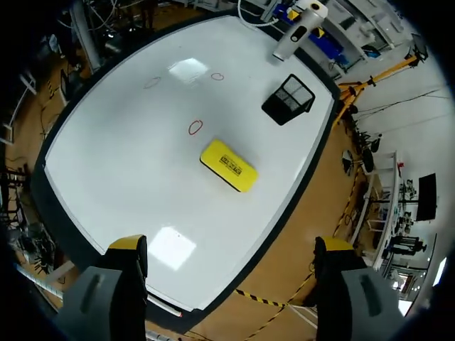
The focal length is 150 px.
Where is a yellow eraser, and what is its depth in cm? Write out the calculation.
Location: (218, 158)
Endpoints: (207, 148), (252, 185)
Span in the image = sqrt((252 - 207)**2 + (185 - 148)**2) = 58 px
Real span ~ 10.9 cm
Depth = focal length * real span / span in the image = 150 * 10.9 / 58 = 28.2 cm
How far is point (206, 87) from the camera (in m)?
0.305
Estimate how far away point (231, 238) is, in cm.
28.9
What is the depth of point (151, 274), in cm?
23.0
